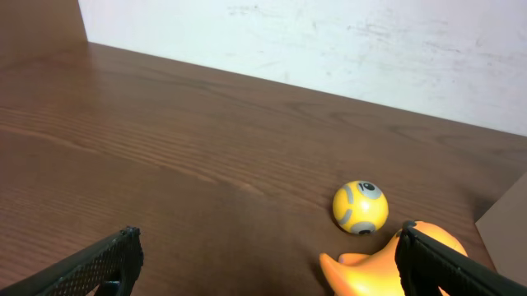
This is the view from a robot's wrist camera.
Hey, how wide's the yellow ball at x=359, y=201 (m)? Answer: Maybe 0.056 metres.
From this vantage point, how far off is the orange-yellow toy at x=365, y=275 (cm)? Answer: Looks like 20.3 centimetres.
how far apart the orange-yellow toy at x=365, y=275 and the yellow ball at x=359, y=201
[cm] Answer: ~8.5 centimetres
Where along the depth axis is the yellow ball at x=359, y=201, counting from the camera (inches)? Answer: Maybe 10.8 inches.
